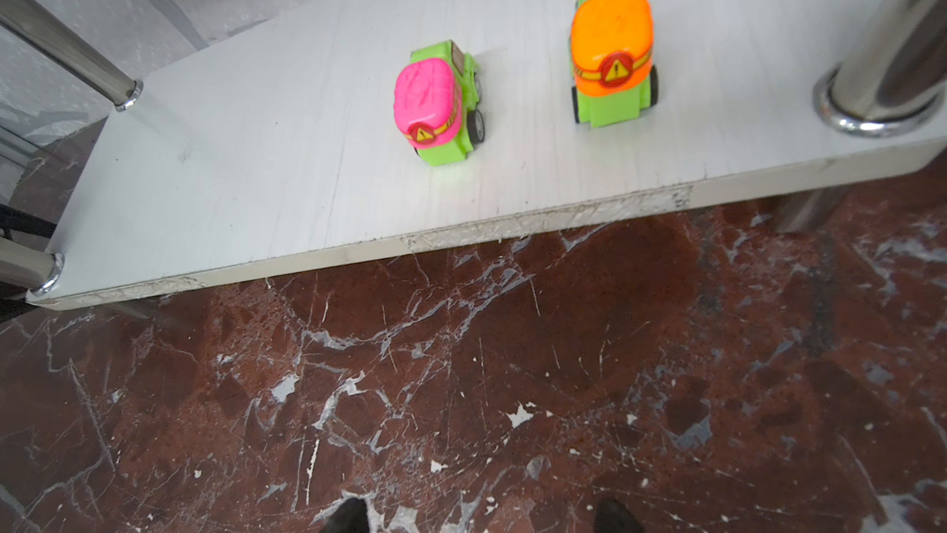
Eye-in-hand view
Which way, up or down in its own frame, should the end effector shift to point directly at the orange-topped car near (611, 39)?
Up
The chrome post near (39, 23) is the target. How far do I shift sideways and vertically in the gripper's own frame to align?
Left: 30.7 cm, up: 13.2 cm
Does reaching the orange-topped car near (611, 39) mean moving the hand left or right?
Right
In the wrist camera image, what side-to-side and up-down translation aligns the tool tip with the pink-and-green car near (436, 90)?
Left: 1.3 cm, up: 8.9 cm
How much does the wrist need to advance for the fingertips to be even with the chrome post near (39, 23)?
26.7 cm
